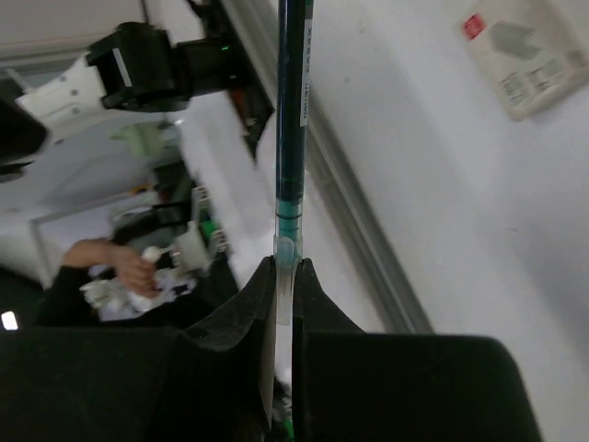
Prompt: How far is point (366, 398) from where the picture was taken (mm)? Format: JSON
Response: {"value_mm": 30}

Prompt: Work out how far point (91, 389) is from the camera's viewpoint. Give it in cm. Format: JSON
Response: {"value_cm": 3.1}

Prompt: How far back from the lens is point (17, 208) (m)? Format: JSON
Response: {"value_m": 2.578}

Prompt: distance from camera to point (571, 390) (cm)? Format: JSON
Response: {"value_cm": 19.5}

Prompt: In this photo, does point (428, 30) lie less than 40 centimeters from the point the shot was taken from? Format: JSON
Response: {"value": true}

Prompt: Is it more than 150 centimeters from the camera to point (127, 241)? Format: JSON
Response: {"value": true}

